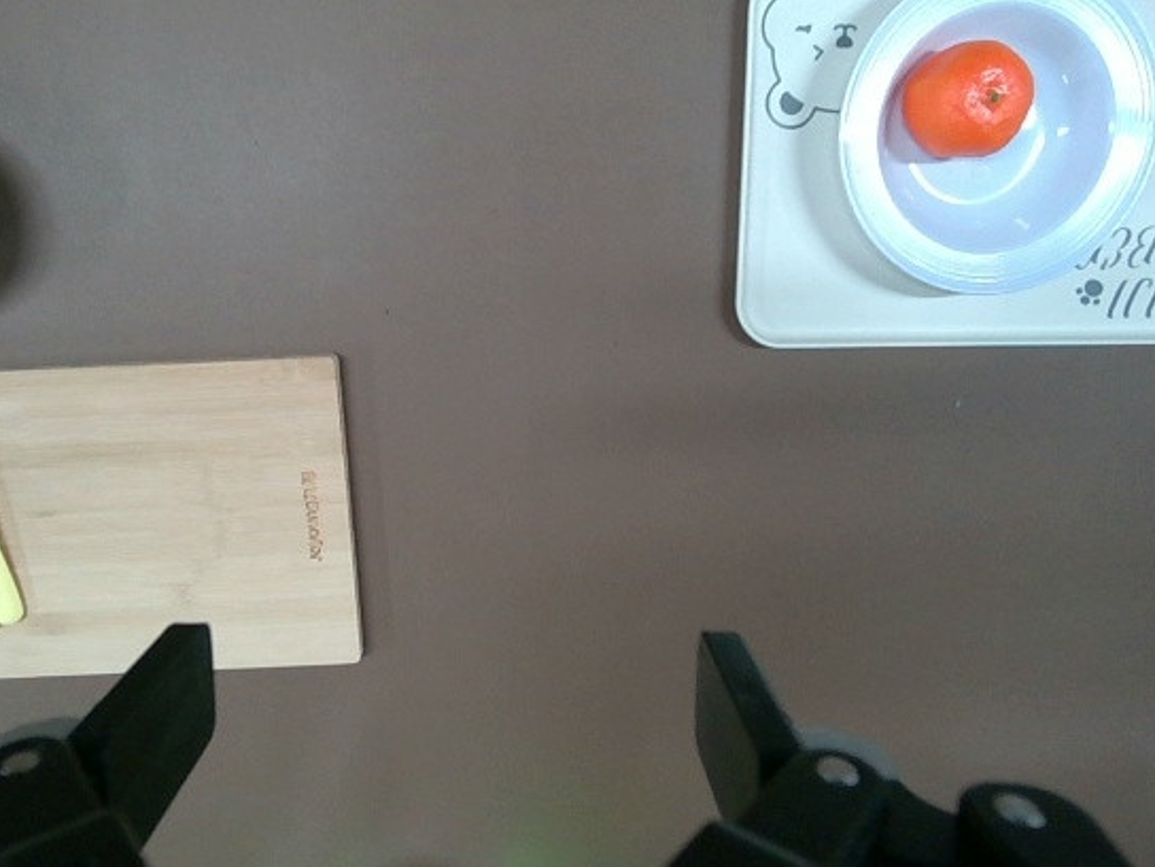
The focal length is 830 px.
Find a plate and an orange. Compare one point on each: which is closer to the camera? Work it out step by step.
Plate: pixel (1073, 168), depth ≈ 58.3 cm
Orange: pixel (969, 98), depth ≈ 51.7 cm
Comparison: 51.7 < 58.3
Closer to the camera: orange
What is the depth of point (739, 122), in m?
0.572
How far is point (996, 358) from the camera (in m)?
0.607
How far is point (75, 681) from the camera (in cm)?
63.5
